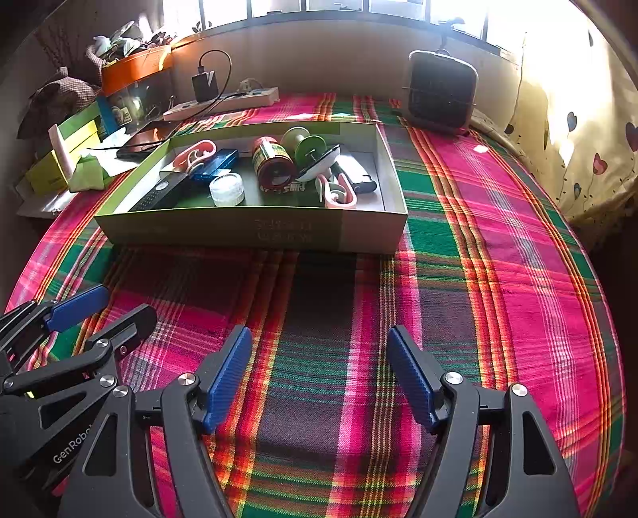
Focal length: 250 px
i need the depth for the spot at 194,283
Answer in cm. Estimated at 14.5 cm.
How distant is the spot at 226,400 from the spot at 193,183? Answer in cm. approx 20.1 cm
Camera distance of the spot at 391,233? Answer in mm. 140 mm.
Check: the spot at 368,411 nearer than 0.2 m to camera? yes
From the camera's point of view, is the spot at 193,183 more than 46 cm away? no
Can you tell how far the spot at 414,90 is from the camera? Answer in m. Close to 0.279 m.
